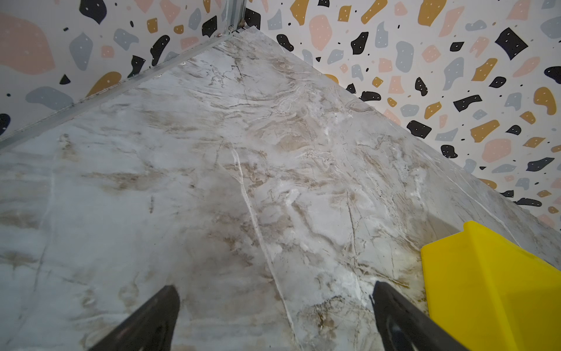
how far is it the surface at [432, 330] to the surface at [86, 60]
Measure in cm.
Roughly 40.2 centimetres
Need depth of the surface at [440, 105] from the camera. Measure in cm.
Roughly 45.9 centimetres
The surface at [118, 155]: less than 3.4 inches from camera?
No
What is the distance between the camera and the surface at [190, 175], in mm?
Roughly 222 millimetres
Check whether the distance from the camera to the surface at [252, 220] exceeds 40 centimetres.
No
